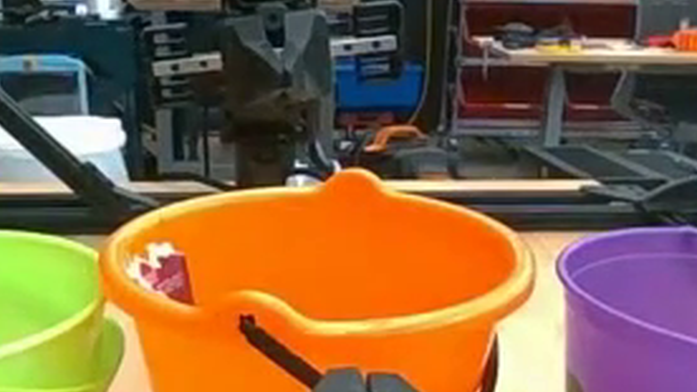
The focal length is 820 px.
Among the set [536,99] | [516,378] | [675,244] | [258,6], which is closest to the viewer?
[675,244]

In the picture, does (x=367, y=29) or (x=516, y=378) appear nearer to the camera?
(x=516, y=378)

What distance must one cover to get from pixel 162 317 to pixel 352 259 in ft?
0.486

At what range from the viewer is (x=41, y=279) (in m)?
0.377

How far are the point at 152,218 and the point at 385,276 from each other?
11.3 cm

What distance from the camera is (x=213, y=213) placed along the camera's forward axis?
14.80 inches

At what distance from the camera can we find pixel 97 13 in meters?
2.705

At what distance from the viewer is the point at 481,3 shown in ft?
13.294

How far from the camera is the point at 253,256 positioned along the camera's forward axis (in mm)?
387

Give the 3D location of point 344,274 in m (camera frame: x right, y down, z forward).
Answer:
(-0.002, 0.038, 0.394)

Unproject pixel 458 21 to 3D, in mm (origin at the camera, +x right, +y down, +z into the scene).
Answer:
(517, -827, 4063)

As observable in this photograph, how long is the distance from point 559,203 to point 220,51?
0.392m

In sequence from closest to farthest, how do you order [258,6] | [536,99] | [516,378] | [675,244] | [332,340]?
[332,340] → [675,244] → [516,378] → [258,6] → [536,99]

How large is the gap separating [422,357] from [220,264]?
0.481ft

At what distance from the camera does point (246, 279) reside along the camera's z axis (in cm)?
38.6

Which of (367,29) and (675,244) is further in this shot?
(367,29)

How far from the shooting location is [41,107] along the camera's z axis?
2609mm

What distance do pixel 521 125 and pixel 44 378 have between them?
4.088m

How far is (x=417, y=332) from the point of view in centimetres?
25.4

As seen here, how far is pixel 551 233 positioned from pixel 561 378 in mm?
283

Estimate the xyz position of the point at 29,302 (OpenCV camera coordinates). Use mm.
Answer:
(-154, 51, 380)

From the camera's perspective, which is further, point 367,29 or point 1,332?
point 367,29

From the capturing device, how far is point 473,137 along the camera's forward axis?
4.268 m
